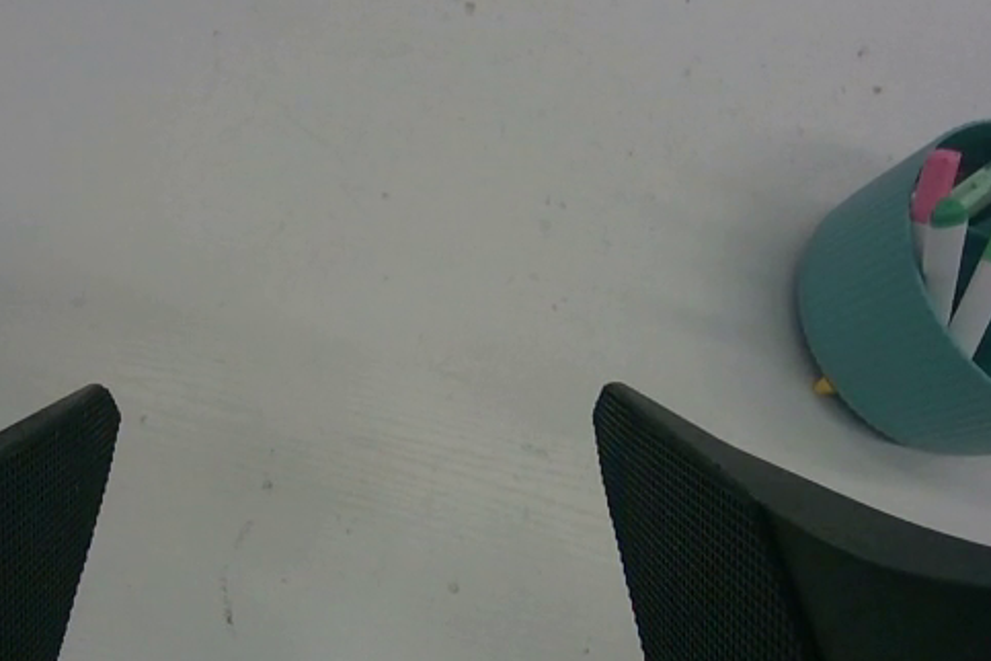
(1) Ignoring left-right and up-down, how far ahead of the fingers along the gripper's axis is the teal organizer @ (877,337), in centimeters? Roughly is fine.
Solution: It's 15 centimeters.
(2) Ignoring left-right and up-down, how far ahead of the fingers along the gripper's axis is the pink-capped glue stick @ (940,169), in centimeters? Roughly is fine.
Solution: It's 18 centimeters.
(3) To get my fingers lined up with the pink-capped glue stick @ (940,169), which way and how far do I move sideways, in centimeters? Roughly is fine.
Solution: 24 centimeters right or so.
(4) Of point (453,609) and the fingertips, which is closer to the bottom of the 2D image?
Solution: Point (453,609) is closer to the bottom edge than the fingertips.
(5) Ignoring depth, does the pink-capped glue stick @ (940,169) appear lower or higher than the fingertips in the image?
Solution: The pink-capped glue stick @ (940,169) is higher in the image.
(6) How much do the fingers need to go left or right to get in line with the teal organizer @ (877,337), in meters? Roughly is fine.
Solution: Looks like 0.23 meters right.
